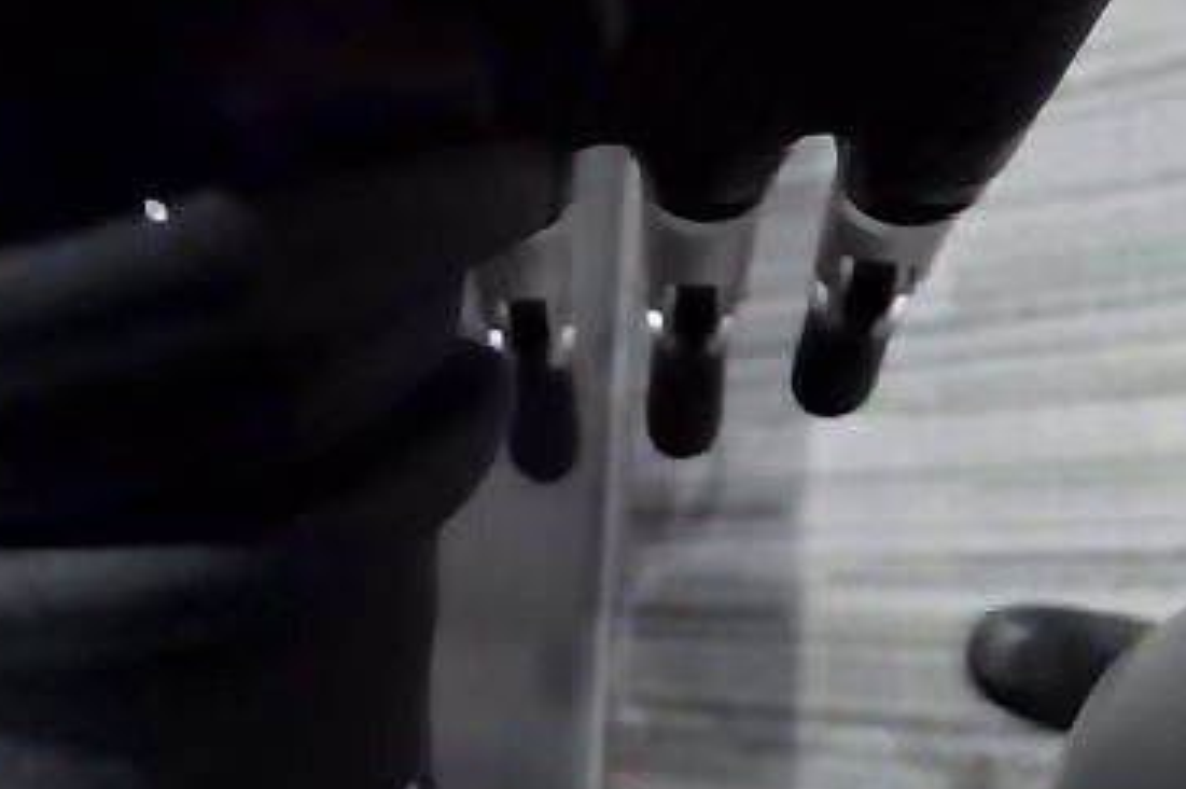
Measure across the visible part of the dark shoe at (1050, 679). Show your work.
Real size: about 6.6 cm
Edge pixels: (1042, 724), (1063, 610)
Size in the image = sqrt((1063 - 1042)^2 + (724 - 610)^2) = 116 px
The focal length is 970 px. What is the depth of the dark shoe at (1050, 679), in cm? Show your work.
Depth = focal length * real size / size in the image = 970 * 6.6 / 116 = 55.2 cm
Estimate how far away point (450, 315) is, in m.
0.064
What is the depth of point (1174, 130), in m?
0.548
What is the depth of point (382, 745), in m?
0.075
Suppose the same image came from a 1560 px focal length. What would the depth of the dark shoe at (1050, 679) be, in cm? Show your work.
Depth = focal length * real size / size in the image = 1560 * 6.6 / 116 = 88.8 cm
